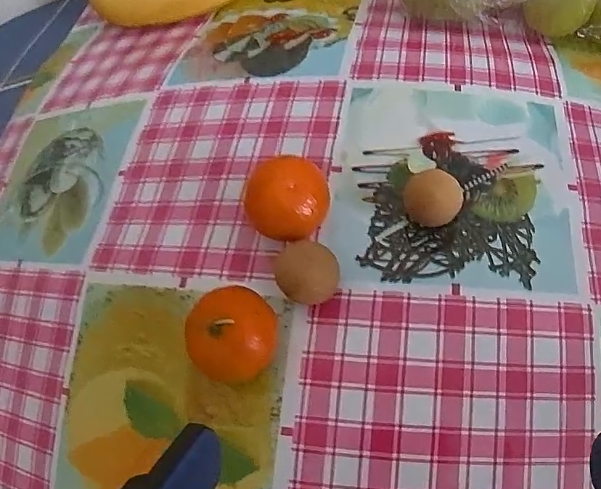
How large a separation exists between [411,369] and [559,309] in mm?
70

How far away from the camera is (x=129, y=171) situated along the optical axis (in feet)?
0.82

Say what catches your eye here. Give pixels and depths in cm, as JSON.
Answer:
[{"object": "checked tablecloth", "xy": [446, 439], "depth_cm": 15.2}]

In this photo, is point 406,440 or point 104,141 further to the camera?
point 104,141

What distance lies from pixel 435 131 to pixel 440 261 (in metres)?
0.07

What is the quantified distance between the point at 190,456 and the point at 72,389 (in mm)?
140

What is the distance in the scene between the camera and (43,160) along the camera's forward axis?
10.86 inches

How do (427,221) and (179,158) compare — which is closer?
(427,221)

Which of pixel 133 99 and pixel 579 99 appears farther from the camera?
pixel 133 99

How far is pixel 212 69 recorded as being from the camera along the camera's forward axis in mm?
275

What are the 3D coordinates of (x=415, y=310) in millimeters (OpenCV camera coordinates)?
(47, 27, 178)

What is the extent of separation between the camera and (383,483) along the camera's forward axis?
0.490ft

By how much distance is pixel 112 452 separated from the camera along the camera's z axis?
6.93 inches

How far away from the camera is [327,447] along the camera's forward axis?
0.526 ft

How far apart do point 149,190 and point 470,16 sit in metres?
0.22

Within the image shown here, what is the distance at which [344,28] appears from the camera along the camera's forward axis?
0.27 m

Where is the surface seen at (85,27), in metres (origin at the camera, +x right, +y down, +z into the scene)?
(-0.222, -0.213, 0.366)

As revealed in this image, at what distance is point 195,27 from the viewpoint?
31.3 centimetres
